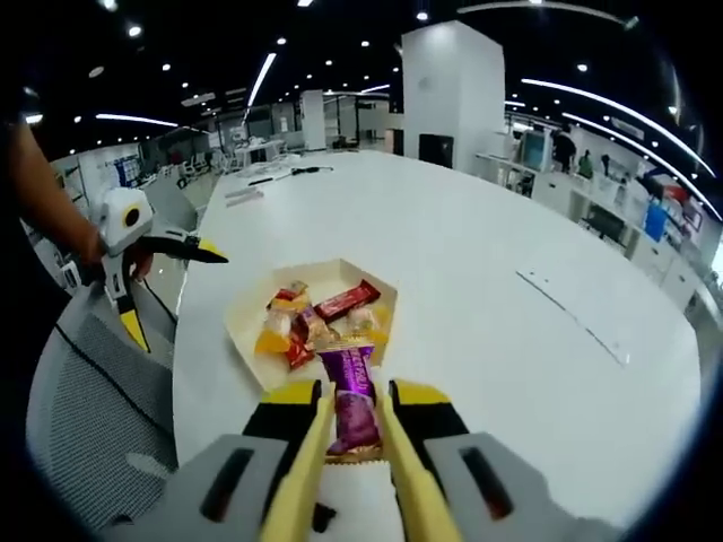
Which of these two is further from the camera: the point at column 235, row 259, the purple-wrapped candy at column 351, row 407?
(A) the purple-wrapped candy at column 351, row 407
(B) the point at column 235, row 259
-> (B)
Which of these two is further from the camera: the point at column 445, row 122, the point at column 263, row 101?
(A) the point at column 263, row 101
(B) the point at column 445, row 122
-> (A)
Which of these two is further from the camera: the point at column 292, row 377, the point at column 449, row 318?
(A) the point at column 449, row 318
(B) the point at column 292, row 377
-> (A)
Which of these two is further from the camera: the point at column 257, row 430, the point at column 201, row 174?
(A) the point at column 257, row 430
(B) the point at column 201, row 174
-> (B)
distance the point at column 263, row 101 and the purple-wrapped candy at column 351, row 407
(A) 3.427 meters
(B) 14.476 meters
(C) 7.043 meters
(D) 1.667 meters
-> (C)
